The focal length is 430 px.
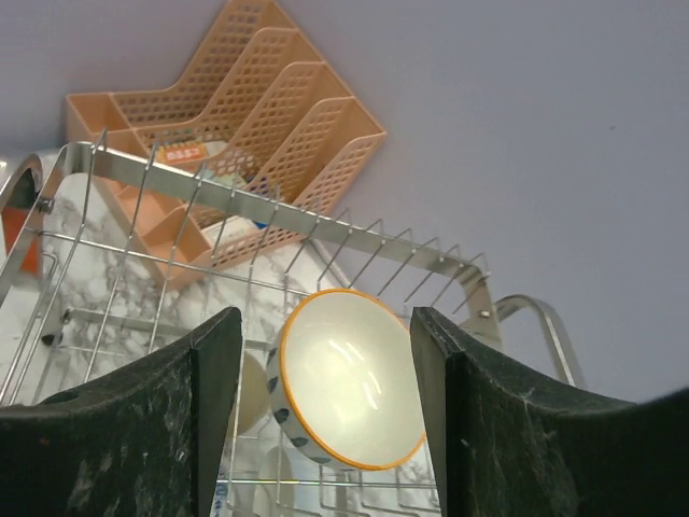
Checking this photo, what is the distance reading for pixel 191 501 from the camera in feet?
0.31

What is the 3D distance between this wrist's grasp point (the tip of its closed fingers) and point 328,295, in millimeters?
126

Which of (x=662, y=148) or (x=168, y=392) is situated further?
(x=662, y=148)

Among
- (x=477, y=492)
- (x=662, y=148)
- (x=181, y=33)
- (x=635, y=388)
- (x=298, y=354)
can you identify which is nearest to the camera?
(x=477, y=492)

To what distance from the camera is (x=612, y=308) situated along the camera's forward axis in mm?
535

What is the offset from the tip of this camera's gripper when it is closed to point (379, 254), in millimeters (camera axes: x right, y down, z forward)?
(37, -23, 240)

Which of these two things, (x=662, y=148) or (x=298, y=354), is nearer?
(x=298, y=354)

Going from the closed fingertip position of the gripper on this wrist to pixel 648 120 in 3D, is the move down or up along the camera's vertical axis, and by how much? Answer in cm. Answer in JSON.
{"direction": "up", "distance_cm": 16.8}

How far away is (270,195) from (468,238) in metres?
0.36

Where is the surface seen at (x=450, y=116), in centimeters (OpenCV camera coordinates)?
(14.6, -20.2, 59.4)

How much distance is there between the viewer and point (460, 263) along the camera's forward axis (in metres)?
0.41

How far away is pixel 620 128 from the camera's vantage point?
466mm

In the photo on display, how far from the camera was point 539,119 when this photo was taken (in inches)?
20.43

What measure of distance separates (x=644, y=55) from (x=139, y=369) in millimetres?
546

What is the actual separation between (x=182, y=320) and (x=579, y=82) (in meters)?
0.60

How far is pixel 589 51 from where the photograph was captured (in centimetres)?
46.3

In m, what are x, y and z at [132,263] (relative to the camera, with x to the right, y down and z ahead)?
(-0.322, 0.004, 0.636)

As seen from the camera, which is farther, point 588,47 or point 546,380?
point 588,47

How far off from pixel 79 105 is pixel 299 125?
0.35 m

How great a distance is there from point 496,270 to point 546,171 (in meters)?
0.16

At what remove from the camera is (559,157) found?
0.52m

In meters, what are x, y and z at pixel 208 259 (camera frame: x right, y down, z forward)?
(-0.205, -0.002, 0.627)

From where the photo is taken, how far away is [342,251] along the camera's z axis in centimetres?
82.6

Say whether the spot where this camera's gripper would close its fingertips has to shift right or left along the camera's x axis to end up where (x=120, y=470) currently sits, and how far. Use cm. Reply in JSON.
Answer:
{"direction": "left", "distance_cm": 2.9}

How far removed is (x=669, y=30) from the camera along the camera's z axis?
0.42 m

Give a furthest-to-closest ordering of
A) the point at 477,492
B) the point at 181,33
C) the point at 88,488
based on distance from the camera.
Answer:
1. the point at 181,33
2. the point at 477,492
3. the point at 88,488

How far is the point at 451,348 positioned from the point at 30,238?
26.1 cm
